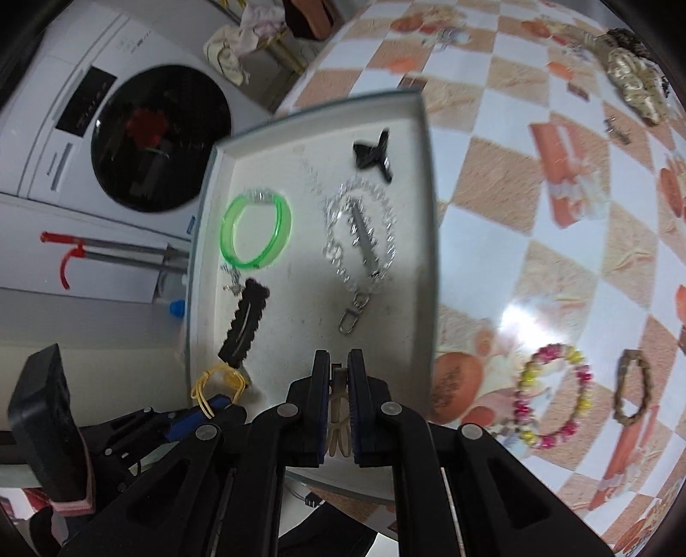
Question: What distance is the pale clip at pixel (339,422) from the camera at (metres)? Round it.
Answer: 0.13m

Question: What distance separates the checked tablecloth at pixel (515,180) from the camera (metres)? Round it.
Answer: 0.15m

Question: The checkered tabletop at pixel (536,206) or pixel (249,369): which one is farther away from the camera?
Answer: pixel (249,369)

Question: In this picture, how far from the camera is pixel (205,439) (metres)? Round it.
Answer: 0.06m

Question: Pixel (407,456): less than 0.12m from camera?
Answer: yes

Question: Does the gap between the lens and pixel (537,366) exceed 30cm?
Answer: no

